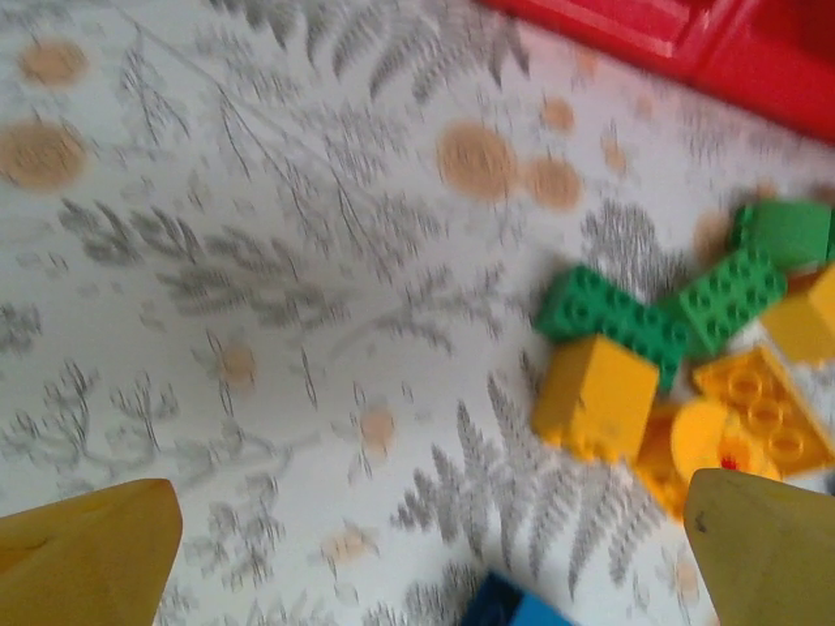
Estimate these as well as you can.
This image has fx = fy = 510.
Picture a shutter sliding up over the image from the bottom. Which gets covered first: the yellow brick at (598,387) or the blue lego at (500,603)? the blue lego
Would the centre of the photo get closer to the yellow brick at (598,387) if the yellow brick at (598,387) were nudged slightly leftward? yes
